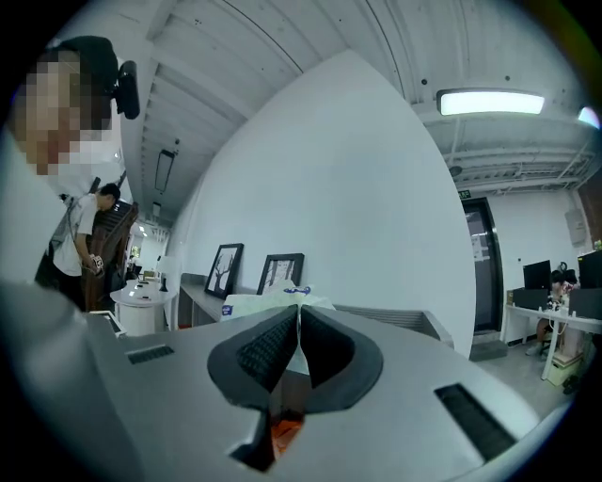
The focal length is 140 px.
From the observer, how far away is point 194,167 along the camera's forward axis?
1.840 m

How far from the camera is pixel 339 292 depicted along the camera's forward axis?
0.834 ft

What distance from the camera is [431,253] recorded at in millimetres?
178

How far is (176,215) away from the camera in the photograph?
11.017ft

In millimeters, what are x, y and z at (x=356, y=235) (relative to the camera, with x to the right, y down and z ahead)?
(107, -6, 263)

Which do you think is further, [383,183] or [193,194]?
[193,194]

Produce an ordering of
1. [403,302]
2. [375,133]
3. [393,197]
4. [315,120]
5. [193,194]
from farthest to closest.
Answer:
[193,194], [315,120], [375,133], [393,197], [403,302]

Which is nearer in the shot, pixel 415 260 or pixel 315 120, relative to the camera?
pixel 415 260

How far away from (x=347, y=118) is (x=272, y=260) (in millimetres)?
487

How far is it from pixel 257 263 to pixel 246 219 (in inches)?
7.80

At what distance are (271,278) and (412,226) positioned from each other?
316 mm

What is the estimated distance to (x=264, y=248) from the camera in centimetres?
42.0

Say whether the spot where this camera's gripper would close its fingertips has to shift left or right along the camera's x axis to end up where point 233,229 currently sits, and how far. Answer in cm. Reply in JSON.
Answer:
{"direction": "left", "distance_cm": 28.7}

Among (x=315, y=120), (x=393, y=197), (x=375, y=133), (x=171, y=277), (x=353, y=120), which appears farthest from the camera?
(x=171, y=277)

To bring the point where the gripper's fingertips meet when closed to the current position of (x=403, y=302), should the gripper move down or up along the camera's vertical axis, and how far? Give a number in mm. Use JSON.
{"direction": "down", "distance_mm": 48}

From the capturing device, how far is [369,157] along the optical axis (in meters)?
0.285

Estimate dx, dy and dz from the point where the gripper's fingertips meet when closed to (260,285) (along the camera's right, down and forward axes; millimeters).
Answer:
(-98, 67, 238)

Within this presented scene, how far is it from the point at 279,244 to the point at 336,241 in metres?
0.163

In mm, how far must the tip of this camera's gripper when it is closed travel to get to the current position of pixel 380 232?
210

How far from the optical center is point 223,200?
2.580 feet

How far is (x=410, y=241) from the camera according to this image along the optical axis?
202 millimetres

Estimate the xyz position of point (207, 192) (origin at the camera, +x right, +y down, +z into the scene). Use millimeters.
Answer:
(-894, -441, 1178)

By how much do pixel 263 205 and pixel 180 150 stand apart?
222.6 centimetres

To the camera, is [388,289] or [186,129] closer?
[388,289]

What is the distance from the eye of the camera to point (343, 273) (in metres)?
0.259

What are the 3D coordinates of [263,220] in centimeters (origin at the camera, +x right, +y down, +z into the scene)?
(-12.4, -6.0, 46.0)

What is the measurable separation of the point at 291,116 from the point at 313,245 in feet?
2.266
